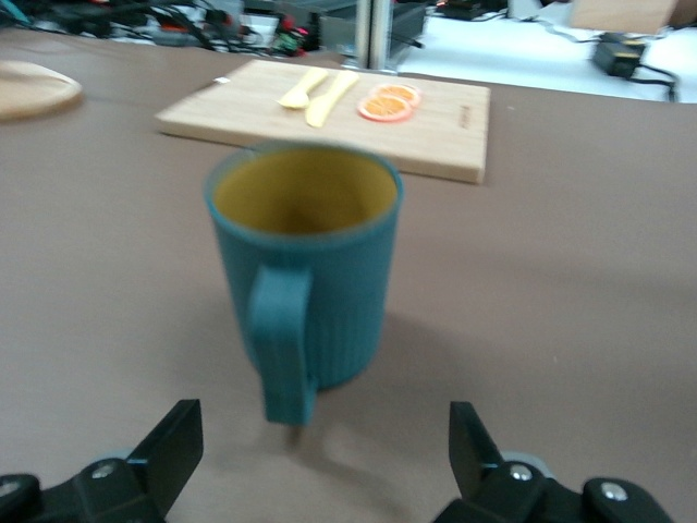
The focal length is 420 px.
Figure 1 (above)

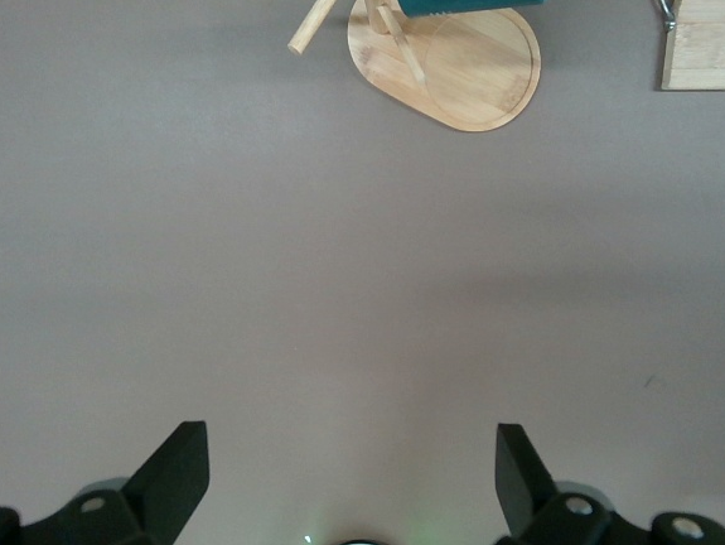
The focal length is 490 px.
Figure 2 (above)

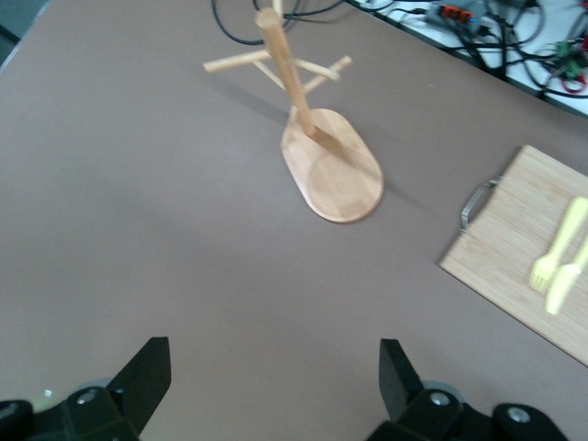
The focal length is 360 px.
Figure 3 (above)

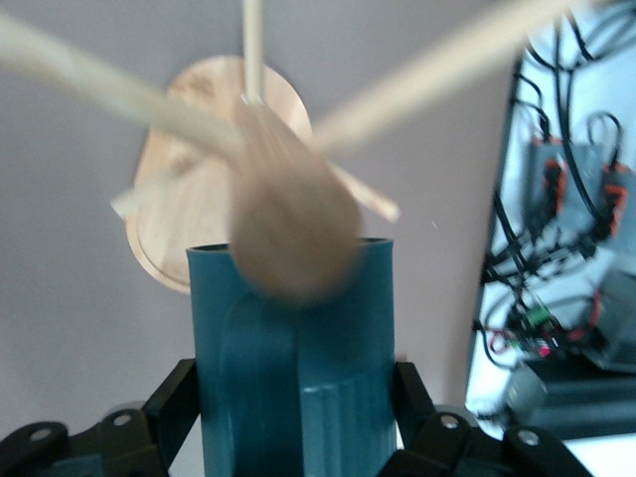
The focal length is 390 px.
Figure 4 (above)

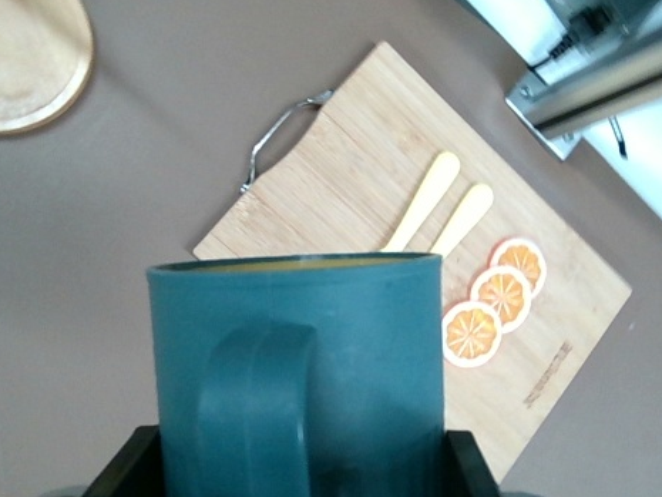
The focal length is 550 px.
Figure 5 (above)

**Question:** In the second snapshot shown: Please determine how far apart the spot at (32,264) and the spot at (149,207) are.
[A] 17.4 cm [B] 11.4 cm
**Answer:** [A]

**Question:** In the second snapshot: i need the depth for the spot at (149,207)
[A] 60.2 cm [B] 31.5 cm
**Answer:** [A]

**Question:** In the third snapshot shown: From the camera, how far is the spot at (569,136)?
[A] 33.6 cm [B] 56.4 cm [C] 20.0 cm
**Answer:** [B]

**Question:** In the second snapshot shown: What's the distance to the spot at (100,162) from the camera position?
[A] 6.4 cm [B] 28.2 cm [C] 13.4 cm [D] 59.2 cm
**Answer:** [D]

